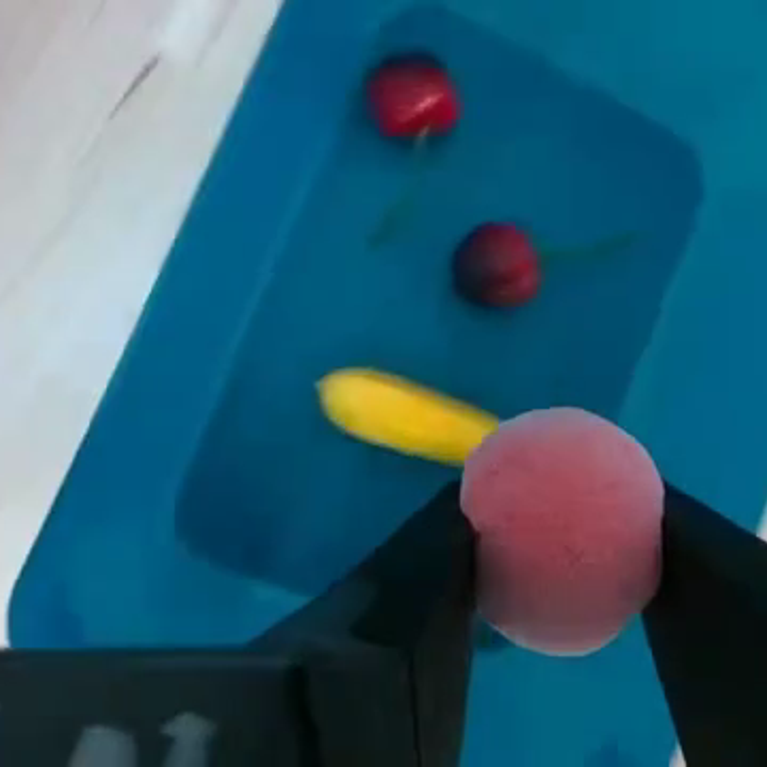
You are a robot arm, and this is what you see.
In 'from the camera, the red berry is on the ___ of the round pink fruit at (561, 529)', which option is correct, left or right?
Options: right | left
left
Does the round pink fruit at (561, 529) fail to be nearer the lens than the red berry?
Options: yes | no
no
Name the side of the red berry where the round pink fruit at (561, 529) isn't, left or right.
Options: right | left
left
